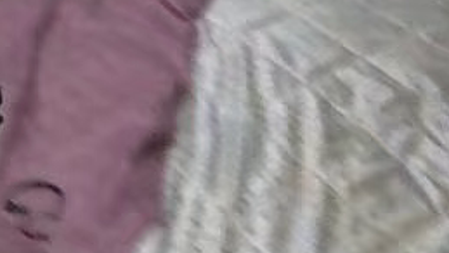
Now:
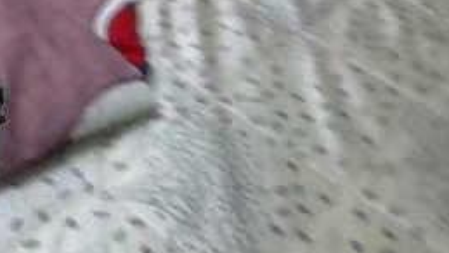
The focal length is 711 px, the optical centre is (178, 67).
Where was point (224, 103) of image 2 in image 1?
out of view
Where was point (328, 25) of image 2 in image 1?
out of view
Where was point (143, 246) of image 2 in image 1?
out of view
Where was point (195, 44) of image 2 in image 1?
out of view
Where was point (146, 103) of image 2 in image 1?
out of view
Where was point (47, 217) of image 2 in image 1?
out of view
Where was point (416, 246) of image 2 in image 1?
out of view
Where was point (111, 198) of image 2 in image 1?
out of view
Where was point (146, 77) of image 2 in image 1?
out of view
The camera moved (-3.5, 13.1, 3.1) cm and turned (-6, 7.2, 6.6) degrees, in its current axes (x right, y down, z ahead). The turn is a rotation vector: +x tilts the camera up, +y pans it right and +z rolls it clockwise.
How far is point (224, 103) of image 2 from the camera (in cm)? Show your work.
Match in image 1: out of view, so can't triangulate
Depth ≈ 44.0 cm
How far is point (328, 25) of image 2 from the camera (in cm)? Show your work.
Match in image 1: out of view, so can't triangulate
Depth ≈ 51.3 cm
